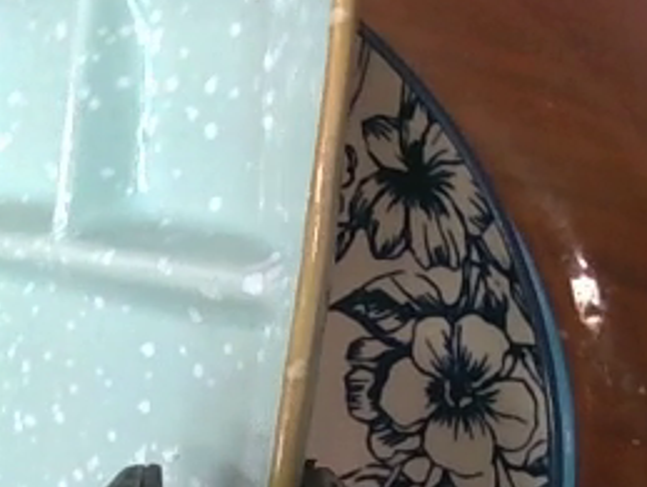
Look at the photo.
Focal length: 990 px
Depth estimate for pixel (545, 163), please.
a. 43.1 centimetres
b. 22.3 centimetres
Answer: b
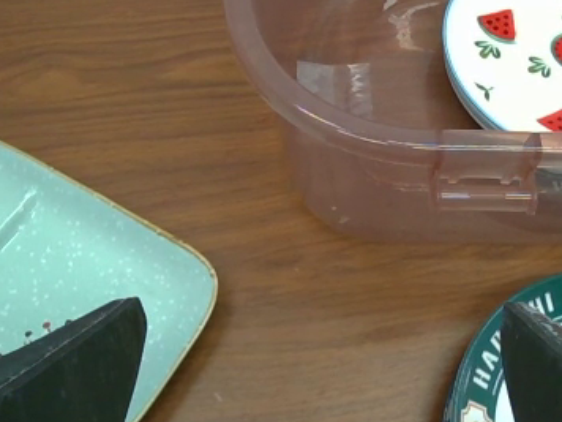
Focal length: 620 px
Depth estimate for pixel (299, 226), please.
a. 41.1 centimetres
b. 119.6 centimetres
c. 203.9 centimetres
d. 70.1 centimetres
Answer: a
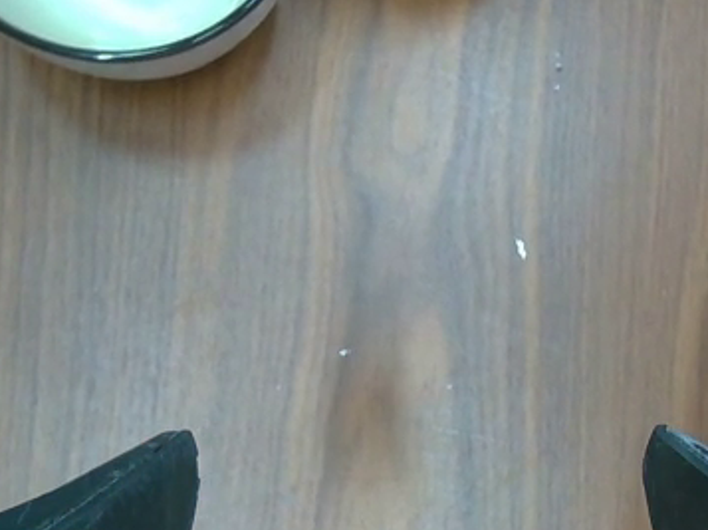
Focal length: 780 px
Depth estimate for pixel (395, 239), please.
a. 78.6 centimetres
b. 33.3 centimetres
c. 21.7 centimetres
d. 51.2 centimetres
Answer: b
